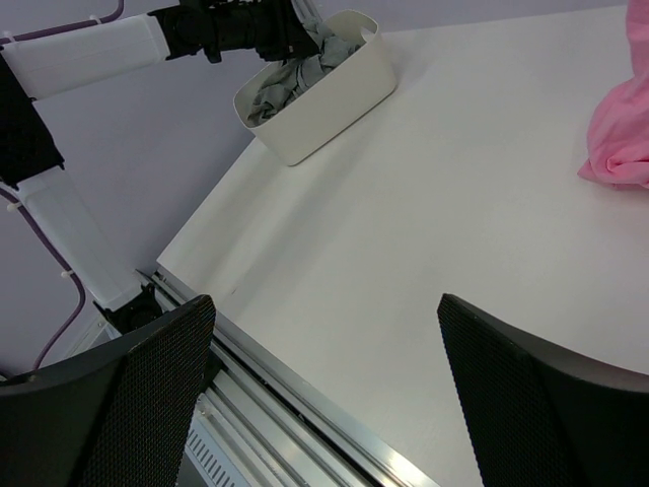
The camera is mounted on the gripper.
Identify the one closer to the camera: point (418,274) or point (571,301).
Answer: point (571,301)
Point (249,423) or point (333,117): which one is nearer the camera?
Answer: point (249,423)
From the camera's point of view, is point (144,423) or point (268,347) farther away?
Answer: point (268,347)
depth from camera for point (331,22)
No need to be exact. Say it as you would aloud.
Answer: seven hundred ninety-nine millimetres
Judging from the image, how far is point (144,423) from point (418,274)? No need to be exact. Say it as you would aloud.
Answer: four hundred forty-three millimetres
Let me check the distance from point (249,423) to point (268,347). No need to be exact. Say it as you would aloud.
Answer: one hundred two millimetres
